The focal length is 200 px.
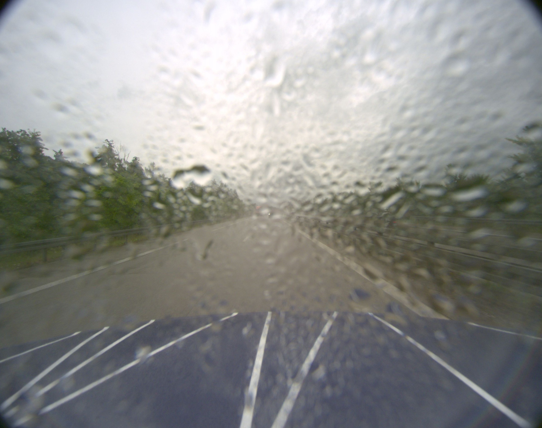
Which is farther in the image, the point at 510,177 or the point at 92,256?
the point at 510,177

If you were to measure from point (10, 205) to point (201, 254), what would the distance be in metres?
8.96

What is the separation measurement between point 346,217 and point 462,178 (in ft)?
68.6

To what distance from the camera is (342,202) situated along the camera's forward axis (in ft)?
167

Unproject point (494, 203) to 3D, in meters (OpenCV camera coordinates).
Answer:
(19.21, -0.92, 16.98)

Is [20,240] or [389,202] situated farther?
[389,202]

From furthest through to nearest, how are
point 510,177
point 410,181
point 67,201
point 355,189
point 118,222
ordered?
1. point 67,201
2. point 355,189
3. point 410,181
4. point 510,177
5. point 118,222

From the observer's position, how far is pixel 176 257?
7.53 metres

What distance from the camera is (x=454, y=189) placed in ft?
64.5

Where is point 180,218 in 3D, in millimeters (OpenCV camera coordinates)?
(-10708, 562, 23003)

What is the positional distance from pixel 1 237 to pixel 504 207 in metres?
31.7

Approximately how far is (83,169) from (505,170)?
248 ft

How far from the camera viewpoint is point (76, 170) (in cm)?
5091

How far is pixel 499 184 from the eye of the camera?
16.7 metres

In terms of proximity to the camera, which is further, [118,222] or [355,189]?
[355,189]

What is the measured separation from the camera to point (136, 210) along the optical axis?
55.2 feet

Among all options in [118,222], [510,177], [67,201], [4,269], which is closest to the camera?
[4,269]

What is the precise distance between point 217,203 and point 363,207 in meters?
30.9

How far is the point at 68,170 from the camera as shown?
48.9m

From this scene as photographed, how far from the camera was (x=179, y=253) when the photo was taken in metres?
8.13

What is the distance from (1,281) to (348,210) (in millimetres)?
49432

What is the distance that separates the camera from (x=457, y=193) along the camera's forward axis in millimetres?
20472

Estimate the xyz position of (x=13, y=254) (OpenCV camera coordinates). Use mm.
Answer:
(-8172, 1269, 6167)
